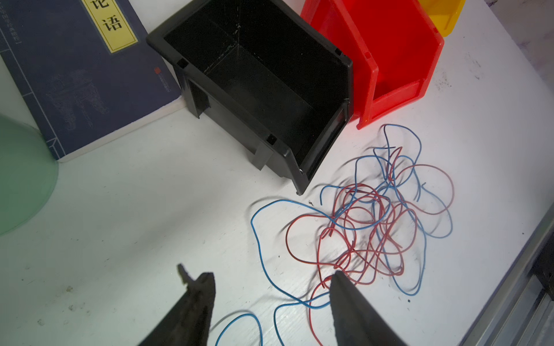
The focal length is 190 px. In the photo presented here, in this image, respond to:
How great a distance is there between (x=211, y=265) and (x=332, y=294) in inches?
5.54

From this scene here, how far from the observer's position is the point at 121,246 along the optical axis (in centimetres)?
18.2

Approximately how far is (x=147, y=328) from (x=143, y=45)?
0.876 ft

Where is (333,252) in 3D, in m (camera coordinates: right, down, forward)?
(0.071, 0.090, 0.227)

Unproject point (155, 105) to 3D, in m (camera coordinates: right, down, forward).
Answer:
(-0.124, -0.064, 0.204)

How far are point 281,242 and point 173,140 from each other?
0.158m

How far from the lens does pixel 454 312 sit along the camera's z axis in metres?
0.247

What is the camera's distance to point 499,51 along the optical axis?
1.278 feet

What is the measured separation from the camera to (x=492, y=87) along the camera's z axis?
1.180ft

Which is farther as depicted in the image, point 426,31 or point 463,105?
point 463,105

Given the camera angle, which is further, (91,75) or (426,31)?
(426,31)

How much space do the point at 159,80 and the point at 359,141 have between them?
0.254 metres

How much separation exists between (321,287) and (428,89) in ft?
1.101

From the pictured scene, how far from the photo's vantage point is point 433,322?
0.238 m

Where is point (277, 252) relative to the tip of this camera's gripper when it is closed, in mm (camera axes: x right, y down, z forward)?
(4, 33, 118)

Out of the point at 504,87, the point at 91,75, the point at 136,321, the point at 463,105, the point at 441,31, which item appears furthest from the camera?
the point at 504,87

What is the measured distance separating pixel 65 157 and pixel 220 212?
151 millimetres

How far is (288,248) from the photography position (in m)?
0.203

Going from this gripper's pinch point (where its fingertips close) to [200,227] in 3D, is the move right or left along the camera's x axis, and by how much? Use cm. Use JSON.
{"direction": "left", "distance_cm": 7.6}

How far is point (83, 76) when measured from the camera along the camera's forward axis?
197mm

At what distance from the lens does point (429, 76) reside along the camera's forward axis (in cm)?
25.1

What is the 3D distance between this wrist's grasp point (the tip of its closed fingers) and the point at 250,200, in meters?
0.126

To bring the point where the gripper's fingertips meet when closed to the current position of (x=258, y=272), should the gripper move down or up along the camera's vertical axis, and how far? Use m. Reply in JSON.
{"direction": "down", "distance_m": 0.050}

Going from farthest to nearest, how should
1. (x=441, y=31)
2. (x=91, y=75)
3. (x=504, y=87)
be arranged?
(x=504, y=87), (x=441, y=31), (x=91, y=75)

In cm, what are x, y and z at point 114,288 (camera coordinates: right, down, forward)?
(-14.4, 9.9, 17.5)

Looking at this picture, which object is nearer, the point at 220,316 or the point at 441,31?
the point at 220,316

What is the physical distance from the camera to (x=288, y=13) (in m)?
0.186
